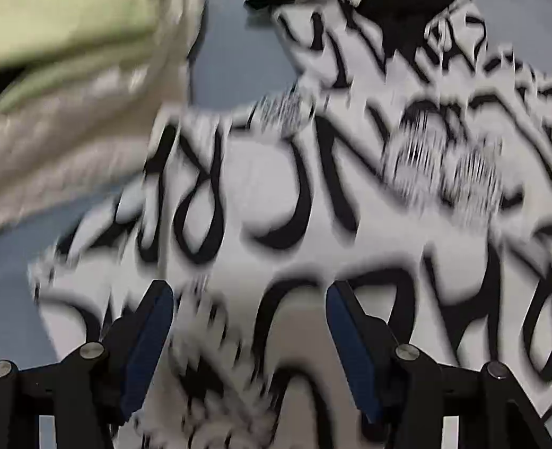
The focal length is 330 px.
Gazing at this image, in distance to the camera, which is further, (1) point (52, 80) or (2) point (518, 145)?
(2) point (518, 145)

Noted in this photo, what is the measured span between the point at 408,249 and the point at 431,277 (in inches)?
0.93

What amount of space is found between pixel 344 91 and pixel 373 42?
6.7cm

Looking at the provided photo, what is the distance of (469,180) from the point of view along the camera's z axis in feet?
0.666

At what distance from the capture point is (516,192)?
198mm

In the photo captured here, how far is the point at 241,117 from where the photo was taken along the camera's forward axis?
0.782 feet

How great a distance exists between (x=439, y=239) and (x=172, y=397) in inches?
7.57

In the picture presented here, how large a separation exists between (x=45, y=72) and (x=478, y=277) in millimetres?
298

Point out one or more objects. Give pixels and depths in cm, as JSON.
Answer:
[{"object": "black-and-white printed shirt", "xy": [380, 191], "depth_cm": 20.1}]

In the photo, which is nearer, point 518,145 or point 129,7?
point 129,7

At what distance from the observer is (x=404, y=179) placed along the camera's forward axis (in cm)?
20.4

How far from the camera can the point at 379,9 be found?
260 mm

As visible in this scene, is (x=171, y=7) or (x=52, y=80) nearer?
(x=52, y=80)

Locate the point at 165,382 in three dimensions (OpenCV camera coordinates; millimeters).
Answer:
(-66, 98, 176)

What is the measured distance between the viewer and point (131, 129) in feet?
0.726

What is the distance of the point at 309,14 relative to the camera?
26.0 centimetres

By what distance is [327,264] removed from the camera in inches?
7.63

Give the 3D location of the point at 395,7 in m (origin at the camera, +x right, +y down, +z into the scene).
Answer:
(0.126, -0.213, 0.259)
